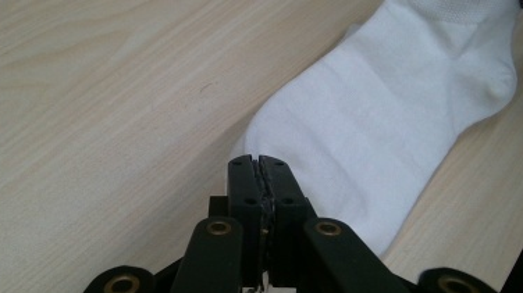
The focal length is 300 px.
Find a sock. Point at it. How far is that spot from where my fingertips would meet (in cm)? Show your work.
Where the fingertips would meet: at (255, 186), depth ≈ 11.4 cm
Sock: at (363, 122), depth ≈ 16.7 cm
Forward = object depth − fingertip depth = 16.7 − 11.4 = 5.3 cm
Right of the fingertips ≈ 6.5 cm
Down from the fingertips ≈ -3.2 cm
Distance = √(forward² + right² + down²) = √(5.3² + 6.5² + (-3.2)²) = 9.0 cm
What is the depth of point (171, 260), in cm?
13.4
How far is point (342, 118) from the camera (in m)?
0.165
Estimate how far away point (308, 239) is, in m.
0.070
